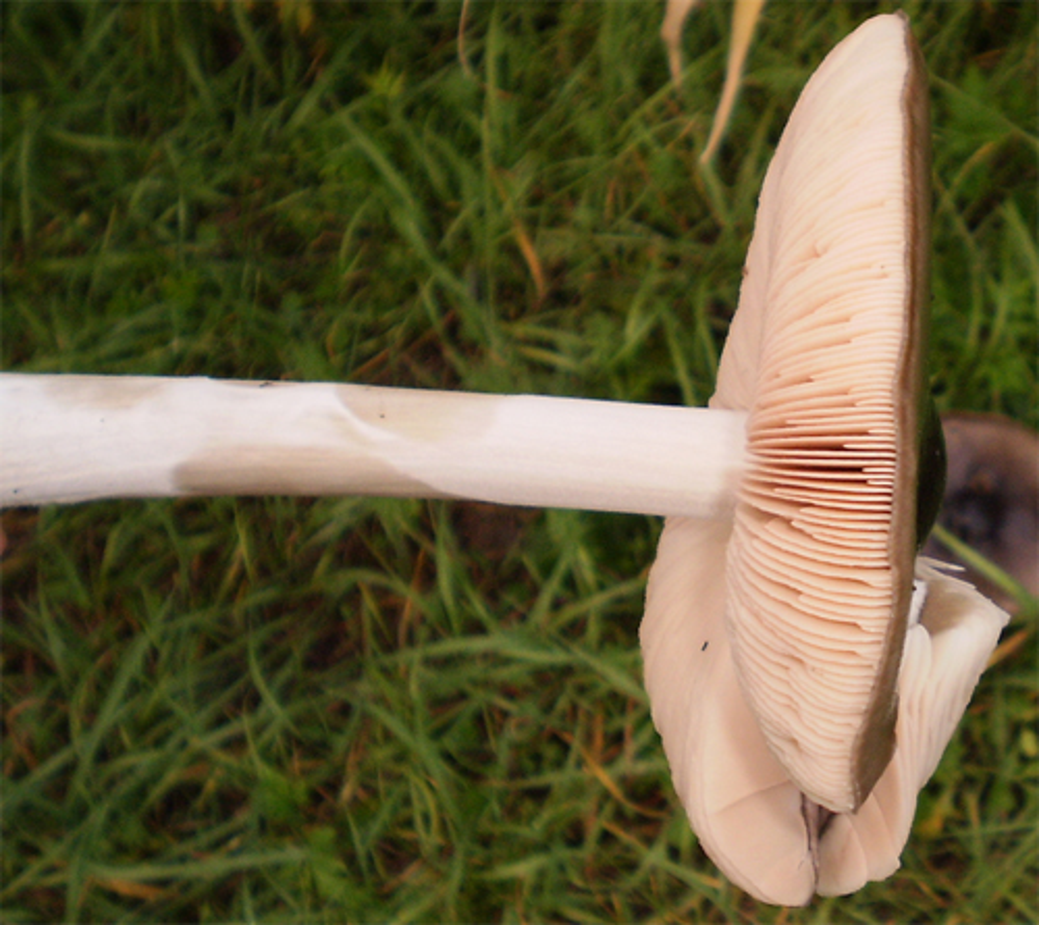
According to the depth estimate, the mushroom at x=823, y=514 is 12.6 centimeters from the camera.
